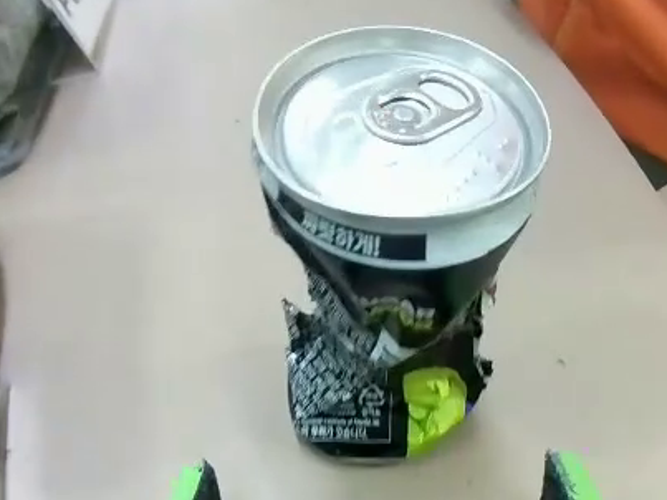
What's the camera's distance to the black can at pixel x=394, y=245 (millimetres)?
Roughly 97 millimetres.
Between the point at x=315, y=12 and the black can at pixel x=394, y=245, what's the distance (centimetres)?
Roughly 33.8 centimetres.
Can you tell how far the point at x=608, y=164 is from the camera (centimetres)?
Roughly 29.4 centimetres.
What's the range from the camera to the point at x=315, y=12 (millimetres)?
Roughly 392 millimetres.
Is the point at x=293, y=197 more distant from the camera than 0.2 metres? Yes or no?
No.
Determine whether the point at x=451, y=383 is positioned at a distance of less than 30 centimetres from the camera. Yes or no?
Yes.
